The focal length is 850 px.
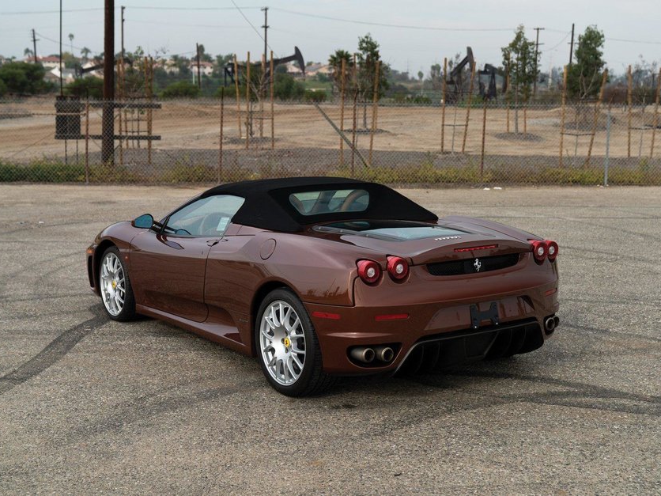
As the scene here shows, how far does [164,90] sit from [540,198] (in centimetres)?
5415

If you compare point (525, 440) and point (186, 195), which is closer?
point (525, 440)

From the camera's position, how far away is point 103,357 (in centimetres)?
618

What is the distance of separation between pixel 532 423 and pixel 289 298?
156cm

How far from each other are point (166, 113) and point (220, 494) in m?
48.1

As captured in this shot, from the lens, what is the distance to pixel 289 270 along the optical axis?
509 centimetres

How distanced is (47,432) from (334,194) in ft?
8.34

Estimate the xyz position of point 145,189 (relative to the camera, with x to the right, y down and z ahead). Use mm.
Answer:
(-4154, -1311, 19012)

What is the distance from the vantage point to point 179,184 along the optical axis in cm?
1984

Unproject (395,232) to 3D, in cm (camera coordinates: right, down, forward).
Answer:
(42, -10, 545)

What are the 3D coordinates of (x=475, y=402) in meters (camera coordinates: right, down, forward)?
(0.87, 0.93, 5.09)

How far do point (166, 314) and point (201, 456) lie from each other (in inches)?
91.7

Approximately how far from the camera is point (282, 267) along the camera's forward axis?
515 cm

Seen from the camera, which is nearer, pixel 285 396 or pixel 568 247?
pixel 285 396

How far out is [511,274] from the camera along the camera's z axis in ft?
17.0

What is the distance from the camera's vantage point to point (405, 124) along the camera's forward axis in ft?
148

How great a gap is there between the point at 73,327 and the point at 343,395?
2.81 m

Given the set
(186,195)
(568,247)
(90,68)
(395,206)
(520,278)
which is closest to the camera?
(520,278)

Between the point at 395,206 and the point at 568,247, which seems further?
the point at 568,247

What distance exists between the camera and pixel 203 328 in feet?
19.7

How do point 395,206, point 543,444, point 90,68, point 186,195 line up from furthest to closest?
point 90,68
point 186,195
point 395,206
point 543,444

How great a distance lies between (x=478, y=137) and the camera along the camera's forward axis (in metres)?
39.0

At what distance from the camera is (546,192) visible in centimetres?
1861
